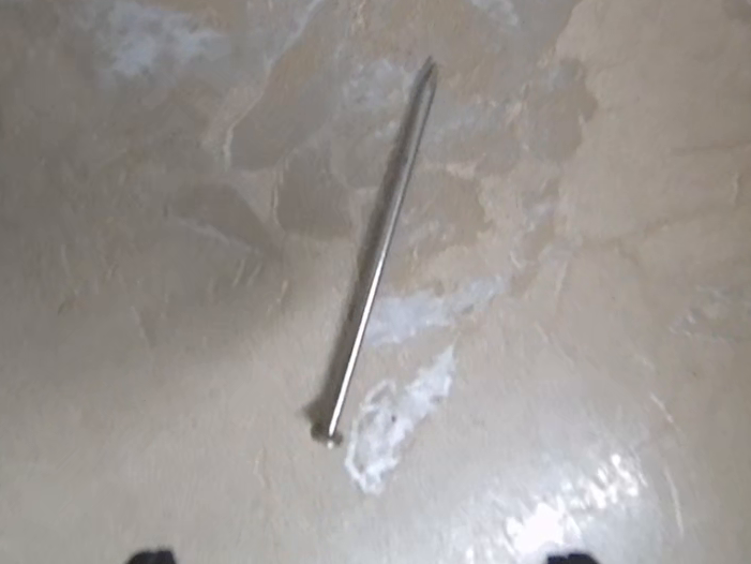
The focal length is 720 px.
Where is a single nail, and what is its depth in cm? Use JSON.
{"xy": [380, 246], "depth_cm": 14.7}
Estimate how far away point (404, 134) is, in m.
0.146
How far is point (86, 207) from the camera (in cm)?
14.3
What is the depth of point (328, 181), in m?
0.145
